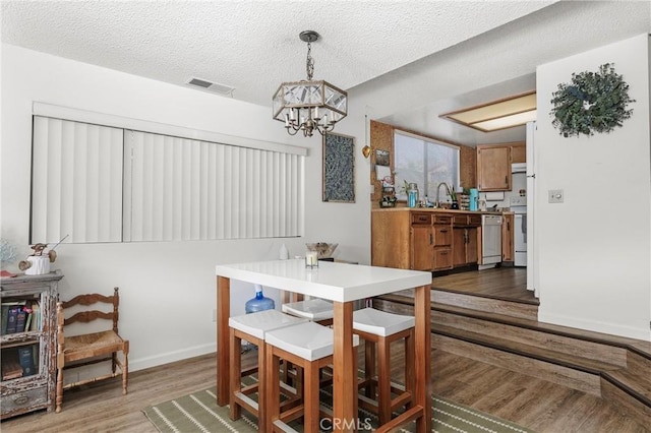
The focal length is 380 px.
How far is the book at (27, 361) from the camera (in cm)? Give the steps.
Opposite edges: (26, 345), (29, 375)
Physical size: about 19.3 cm
Size in the image = sqrt((29 - 26)^2 + (375 - 345)^2) = 30 px
Distance from the camera = focal length * physical size / size in the image = 380 * 19.3 / 30 = 244.5 cm
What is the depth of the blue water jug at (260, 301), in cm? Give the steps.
Opposite edges: (244, 305), (275, 304)
Physical size: about 28.7 cm
Size in the image = sqrt((275 - 244)^2 + (305 - 304)^2) = 31 px
Distance from the camera = focal length * physical size / size in the image = 380 * 28.7 / 31 = 351.8 cm
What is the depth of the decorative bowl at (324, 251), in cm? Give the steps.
Opposite edges: (306, 245), (338, 245)
Physical size: about 35.1 cm
Size in the image = 338 - 306 = 32 px
Distance from the camera = focal length * physical size / size in the image = 380 * 35.1 / 32 = 416.8 cm
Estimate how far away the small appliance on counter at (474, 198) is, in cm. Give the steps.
Opposite edges: (474, 187), (474, 211)
Physical size: about 39.2 cm
Size in the image = 211 - 187 = 24 px
Distance from the camera = focal length * physical size / size in the image = 380 * 39.2 / 24 = 620.7 cm
